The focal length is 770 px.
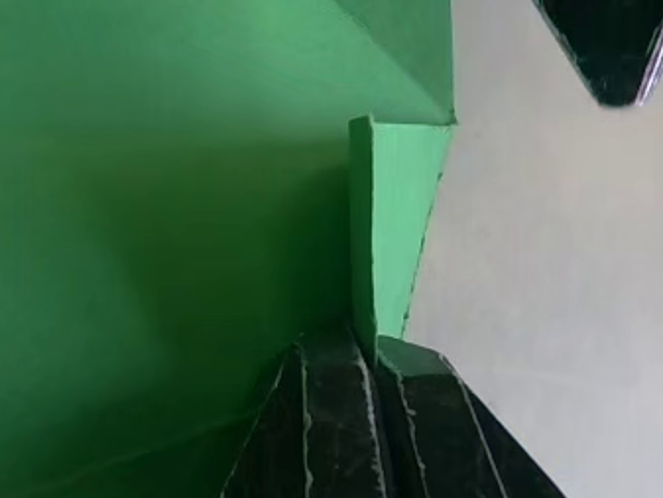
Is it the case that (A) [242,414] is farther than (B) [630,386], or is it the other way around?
(B) [630,386]

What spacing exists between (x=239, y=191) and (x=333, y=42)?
41 mm

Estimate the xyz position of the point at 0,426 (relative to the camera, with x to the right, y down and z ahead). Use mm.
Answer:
(-34, 18, 77)

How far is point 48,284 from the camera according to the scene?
8.5 cm

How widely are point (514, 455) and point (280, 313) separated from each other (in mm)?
42

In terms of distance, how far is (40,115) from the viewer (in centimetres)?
9.1

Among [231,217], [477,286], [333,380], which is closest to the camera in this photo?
[333,380]

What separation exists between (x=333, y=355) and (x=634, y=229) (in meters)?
0.126

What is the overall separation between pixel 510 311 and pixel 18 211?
88 millimetres

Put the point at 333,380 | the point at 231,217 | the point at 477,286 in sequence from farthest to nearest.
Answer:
the point at 477,286
the point at 231,217
the point at 333,380

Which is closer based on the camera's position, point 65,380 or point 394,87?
point 65,380

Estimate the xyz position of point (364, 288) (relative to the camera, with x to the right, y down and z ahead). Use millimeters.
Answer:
(4, 5, 96)

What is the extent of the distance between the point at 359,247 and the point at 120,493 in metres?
0.042

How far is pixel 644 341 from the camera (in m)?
0.172

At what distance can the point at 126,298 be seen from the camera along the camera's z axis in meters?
0.090

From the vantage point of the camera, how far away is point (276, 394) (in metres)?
0.076

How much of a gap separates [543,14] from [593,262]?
0.076m

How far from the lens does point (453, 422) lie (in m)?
0.072

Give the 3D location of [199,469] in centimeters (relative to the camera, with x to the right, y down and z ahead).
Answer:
(-1.5, 2.5, 8.8)

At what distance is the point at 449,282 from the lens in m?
0.128

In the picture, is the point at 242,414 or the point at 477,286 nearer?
the point at 242,414

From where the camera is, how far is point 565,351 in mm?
150

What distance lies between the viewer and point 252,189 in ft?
0.356
